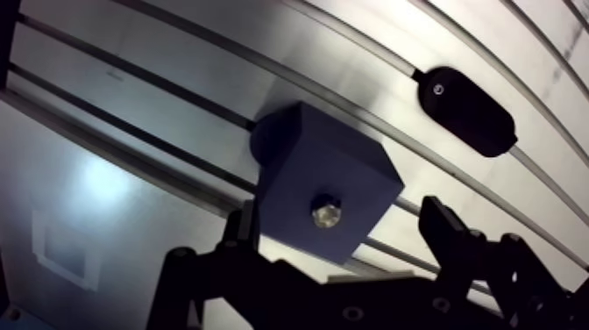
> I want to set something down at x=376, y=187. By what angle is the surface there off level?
2°
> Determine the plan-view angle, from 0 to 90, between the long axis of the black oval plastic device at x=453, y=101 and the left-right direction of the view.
28°
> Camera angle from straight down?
26°
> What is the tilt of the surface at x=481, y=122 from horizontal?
6°
